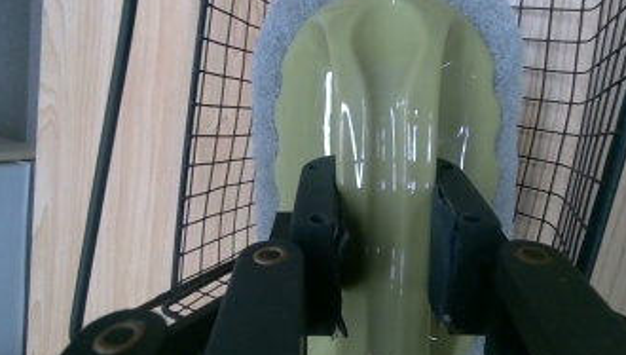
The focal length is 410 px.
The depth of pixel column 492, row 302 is 3.0 in.
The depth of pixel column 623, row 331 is 2.1 in.
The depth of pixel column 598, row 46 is 6.5 in.
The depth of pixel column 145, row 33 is 10.8 in.
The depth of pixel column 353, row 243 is 3.5 in.
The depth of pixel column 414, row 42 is 3.3 in.
